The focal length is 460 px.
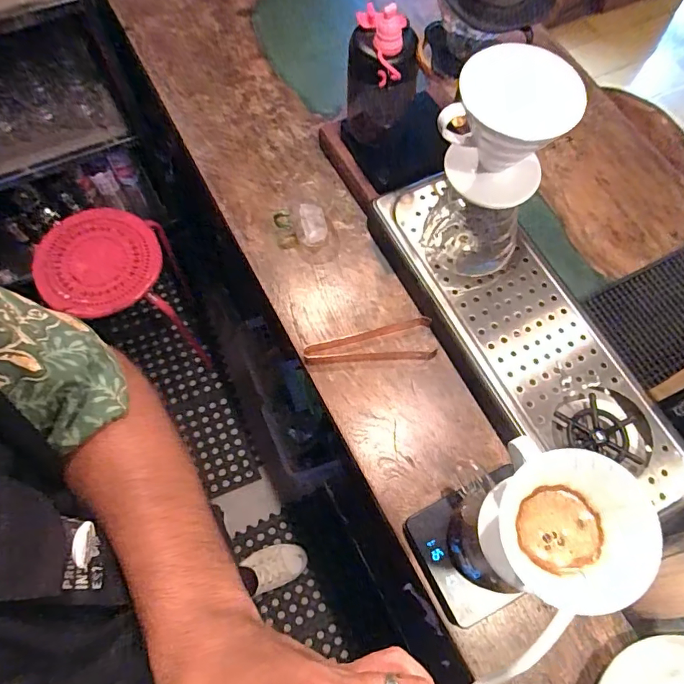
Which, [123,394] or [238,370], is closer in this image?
[123,394]

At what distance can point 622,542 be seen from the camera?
0.317 m

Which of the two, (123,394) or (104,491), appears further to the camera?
(123,394)

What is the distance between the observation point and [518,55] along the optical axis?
0.446 metres

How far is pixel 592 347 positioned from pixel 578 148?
343mm

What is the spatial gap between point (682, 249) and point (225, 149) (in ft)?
2.236

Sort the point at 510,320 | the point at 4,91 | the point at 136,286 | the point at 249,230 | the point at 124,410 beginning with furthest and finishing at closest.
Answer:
the point at 4,91, the point at 136,286, the point at 249,230, the point at 510,320, the point at 124,410

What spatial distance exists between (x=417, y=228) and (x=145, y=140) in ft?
3.306

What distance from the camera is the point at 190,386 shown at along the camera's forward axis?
1436 millimetres

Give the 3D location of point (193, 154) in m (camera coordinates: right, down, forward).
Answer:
(-0.220, -0.272, 0.744)

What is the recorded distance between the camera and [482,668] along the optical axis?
43.5 centimetres

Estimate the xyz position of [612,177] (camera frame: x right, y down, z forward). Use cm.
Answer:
(40.5, -23.8, 70.1)

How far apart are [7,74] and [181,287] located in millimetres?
621

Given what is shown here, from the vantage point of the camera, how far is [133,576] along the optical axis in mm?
247

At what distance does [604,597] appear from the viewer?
29.1cm

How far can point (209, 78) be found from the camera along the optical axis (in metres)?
0.816

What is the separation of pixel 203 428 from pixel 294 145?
0.903 meters

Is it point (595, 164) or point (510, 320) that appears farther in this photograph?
point (595, 164)

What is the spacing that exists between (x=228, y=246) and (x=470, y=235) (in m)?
1.029

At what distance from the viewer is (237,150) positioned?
750 mm

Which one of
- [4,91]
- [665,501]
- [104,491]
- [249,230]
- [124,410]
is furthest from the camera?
[4,91]

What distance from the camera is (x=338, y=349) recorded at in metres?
0.597

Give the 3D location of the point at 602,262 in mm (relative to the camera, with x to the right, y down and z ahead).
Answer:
(369, -107, 649)
